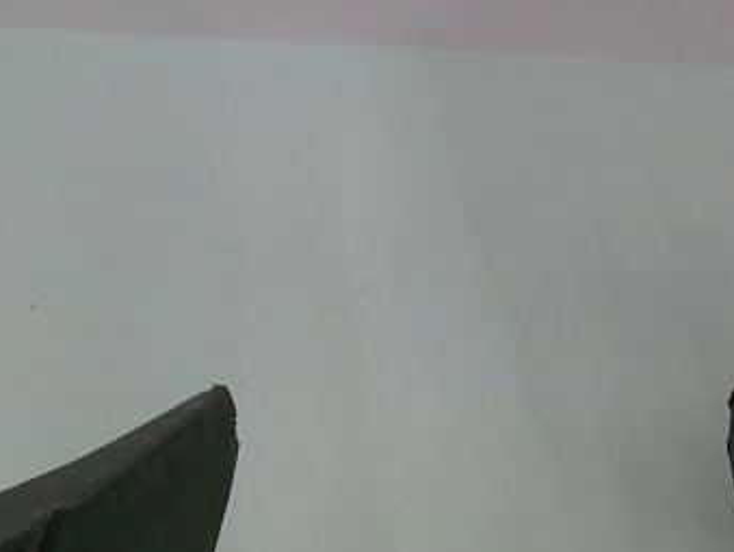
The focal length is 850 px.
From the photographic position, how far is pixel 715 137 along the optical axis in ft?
2.275

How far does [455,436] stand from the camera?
0.470 metres

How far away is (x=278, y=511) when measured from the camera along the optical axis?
1.415 feet

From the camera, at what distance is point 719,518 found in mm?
446

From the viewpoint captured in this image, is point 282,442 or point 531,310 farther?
point 531,310

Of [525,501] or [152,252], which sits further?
[152,252]

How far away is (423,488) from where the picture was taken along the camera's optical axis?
1.466 feet

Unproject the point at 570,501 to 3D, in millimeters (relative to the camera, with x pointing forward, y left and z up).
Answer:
(447, -111, -123)

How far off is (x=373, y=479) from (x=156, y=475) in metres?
0.340

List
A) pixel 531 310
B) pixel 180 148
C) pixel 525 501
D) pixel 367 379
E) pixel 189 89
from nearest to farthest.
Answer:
pixel 525 501 → pixel 367 379 → pixel 531 310 → pixel 180 148 → pixel 189 89

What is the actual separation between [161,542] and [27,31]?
643 mm

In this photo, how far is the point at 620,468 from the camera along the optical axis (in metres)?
0.463

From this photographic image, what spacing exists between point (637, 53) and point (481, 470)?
0.467m

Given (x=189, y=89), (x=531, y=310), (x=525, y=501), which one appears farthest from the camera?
(x=189, y=89)

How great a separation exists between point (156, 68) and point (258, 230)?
18.4 centimetres

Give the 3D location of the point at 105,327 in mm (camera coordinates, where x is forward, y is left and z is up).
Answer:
(500, 146, -30)

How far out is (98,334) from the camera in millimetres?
496

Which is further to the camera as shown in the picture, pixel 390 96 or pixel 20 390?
pixel 390 96

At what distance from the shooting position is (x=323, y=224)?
574 millimetres

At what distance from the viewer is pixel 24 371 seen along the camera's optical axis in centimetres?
47.6

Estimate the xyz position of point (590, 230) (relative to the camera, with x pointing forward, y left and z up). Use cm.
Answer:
(59.8, -16.1, 3.3)

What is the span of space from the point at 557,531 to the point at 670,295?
20.7cm

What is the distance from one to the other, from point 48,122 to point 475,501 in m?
0.391
